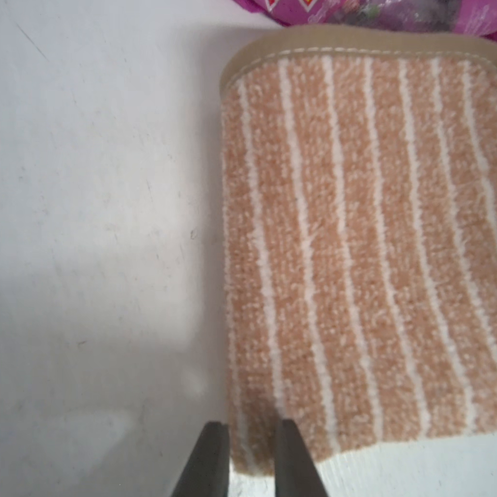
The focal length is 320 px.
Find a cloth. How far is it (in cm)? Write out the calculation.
Position in the image: (390, 263)
Edge pixels: (385, 32), (416, 439)
Apparent span = sqrt((416 - 385)^2 + (439 - 32)^2) = 408 px
True span ≈ 12.6 cm
Depth = focal length * true span / apparent span = 320 * 12.6 / 408 = 9.9 cm
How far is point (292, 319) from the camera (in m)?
0.101
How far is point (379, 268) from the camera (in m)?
0.107
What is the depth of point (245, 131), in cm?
10.7
